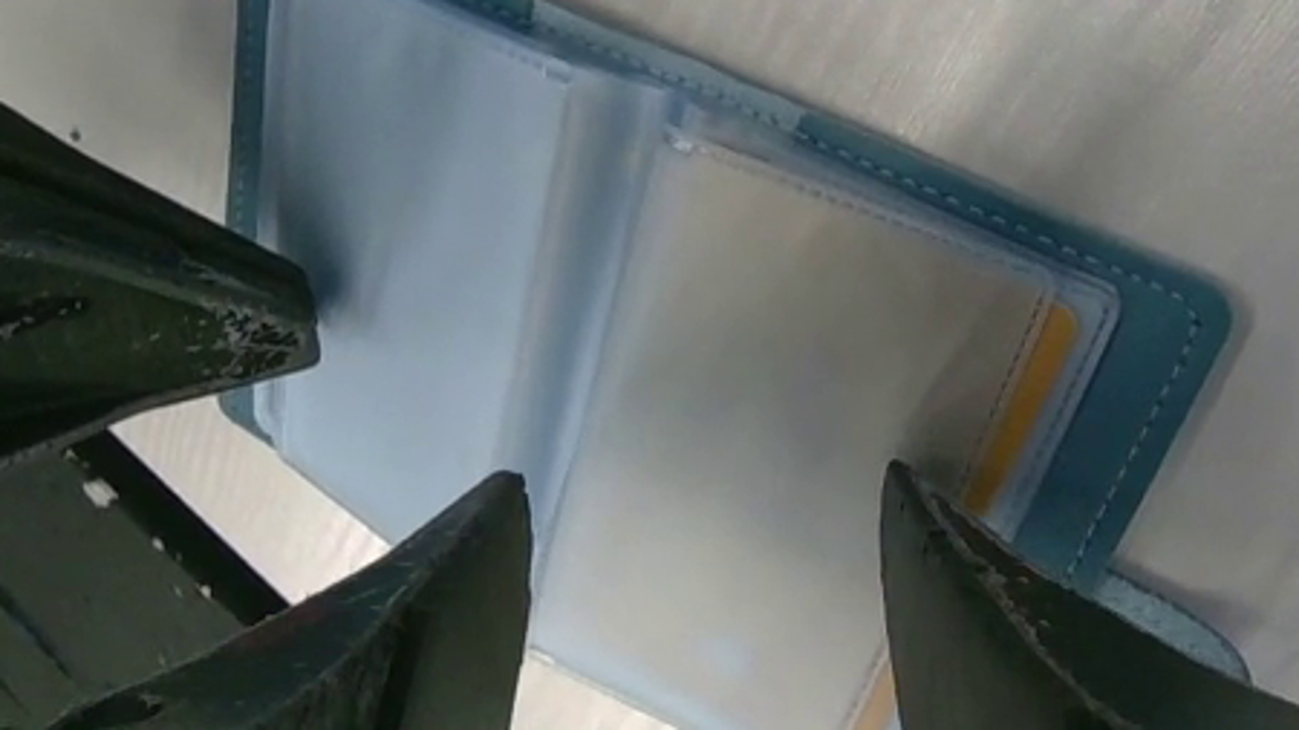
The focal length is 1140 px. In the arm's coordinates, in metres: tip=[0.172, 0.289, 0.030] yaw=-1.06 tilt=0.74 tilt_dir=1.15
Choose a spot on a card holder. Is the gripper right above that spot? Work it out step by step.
Card holder: pixel (624, 275)
Where the gripper would land: (761, 453)
Error right in the picture ≈ -0.021 m
Error up in the picture ≈ 0.023 m
Picture right, in the arm's axes = (cos(yaw), sin(yaw)) = (cos(-1.06), sin(-1.06)) = (0.489, -0.872)
Picture up, in the arm's axes = (-sin(yaw), cos(yaw)) = (0.872, 0.489)
Move = error right × picture right + error up × picture up = -0.021 × (0.489, -0.872) + 0.023 × (0.872, 0.489) = (0.010, 0.030) m
New position = tip + move = (0.172, 0.289) + (0.010, 0.030) = (0.182, 0.319) m
Distance to move = √(0.010² + 0.030²) = 0.032 m
Lined up (within 0.02 m)? 0.032 ≥ 0.02, so no
